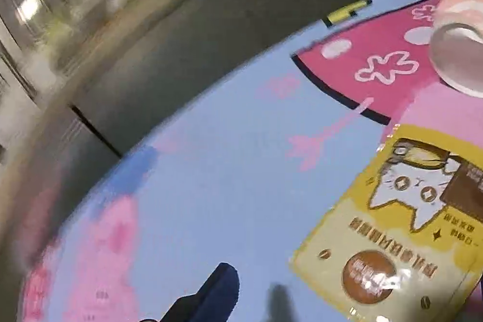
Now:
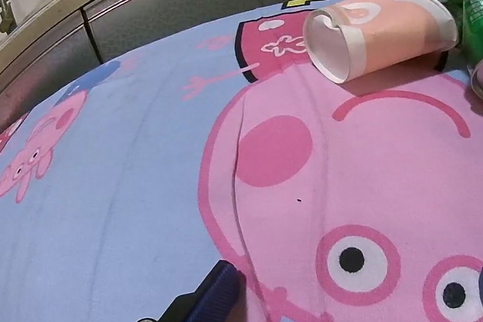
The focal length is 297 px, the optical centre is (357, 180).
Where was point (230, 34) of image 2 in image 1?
[292, 71]
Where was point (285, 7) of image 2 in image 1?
[331, 25]
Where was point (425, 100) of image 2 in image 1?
out of view
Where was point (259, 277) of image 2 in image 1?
out of view
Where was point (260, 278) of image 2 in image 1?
out of view
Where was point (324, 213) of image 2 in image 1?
out of view
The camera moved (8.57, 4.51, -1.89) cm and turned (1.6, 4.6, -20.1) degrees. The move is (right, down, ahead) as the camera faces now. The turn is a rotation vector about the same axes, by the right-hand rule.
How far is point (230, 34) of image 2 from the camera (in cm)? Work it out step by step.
In image 1: (292, 71)
Lens distortion: too large to triangulate
Depth ≈ 25.0 cm
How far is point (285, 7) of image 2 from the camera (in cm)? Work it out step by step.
In image 1: (331, 25)
Lens distortion: too large to triangulate
Depth ≈ 28.1 cm
